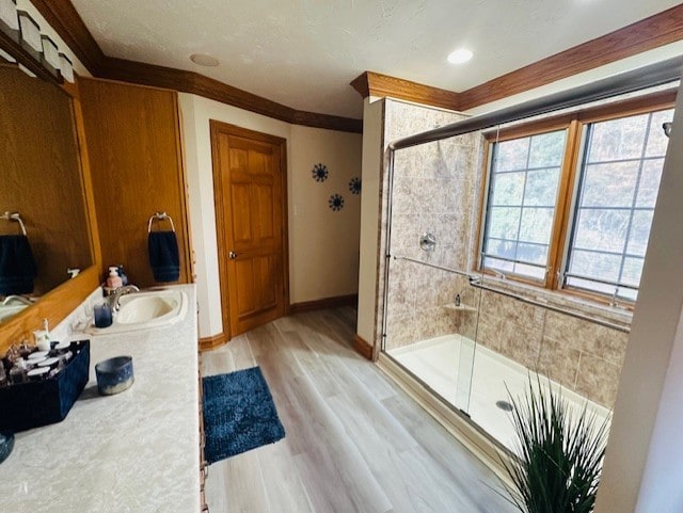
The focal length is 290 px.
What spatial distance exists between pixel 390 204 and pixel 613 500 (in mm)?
2094

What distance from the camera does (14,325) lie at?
39.9 inches

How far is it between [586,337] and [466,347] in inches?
39.9

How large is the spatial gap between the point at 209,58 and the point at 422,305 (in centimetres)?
267

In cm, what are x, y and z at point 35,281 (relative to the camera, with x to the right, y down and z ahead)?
(-125, 10, 121)

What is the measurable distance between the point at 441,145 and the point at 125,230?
261 cm

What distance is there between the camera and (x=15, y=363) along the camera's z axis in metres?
0.87

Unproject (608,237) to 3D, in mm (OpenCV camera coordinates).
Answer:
(1891, -136, 2086)

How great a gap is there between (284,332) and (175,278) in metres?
1.47

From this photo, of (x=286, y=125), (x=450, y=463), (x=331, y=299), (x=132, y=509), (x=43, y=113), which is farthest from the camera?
(x=331, y=299)

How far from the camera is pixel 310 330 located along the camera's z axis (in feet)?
11.0

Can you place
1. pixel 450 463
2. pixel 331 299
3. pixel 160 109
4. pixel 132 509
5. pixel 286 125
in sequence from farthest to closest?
pixel 331 299, pixel 286 125, pixel 160 109, pixel 450 463, pixel 132 509

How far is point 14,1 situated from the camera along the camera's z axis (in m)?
1.10

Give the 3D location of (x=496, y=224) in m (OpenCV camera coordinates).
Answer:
(1.49, -0.31, 2.83)

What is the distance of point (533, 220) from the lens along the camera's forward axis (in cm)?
253

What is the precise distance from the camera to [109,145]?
1879 millimetres

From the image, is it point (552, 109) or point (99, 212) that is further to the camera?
point (99, 212)

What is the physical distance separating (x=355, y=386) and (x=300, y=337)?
0.99 metres

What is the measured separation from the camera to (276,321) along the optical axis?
11.6 feet

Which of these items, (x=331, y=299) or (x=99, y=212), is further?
(x=331, y=299)

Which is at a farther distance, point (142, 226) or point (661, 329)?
point (142, 226)

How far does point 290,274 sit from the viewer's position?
3.73 m

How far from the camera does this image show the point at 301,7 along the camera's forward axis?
5.08 feet
